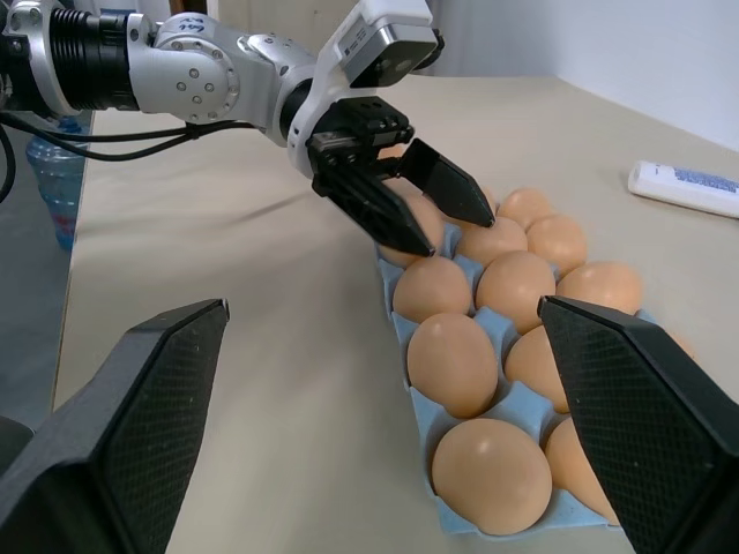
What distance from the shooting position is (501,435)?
180 millimetres

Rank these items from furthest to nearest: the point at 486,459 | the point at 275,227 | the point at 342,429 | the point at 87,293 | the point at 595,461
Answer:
1. the point at 275,227
2. the point at 87,293
3. the point at 342,429
4. the point at 486,459
5. the point at 595,461

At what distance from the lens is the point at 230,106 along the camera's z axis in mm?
295

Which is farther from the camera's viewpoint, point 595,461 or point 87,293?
point 87,293

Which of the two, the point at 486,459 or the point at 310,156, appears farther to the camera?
the point at 310,156

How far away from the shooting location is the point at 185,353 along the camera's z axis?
3.12 inches

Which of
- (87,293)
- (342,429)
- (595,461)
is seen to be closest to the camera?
(595,461)

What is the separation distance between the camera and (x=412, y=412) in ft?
0.760

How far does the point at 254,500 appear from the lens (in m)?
0.187

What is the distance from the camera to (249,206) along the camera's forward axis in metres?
0.387

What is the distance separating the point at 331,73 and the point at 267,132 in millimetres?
79

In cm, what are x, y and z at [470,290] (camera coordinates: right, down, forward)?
(6.1, 0.9, 25.6)

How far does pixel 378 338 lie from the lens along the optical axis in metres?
0.273

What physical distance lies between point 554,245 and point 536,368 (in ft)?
0.372

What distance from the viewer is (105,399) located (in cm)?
6.1

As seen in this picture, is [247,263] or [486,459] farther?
[247,263]

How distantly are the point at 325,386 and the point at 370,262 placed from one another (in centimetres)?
11.9

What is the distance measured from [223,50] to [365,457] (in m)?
0.248

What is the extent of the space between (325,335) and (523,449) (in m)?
0.131

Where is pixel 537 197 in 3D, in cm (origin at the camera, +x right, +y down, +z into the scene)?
(13.2, -5.8, 34.3)

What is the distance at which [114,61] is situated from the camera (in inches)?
10.52

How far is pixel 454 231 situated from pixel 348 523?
0.644ft

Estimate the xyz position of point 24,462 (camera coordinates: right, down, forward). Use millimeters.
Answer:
(-40, 22, 53)
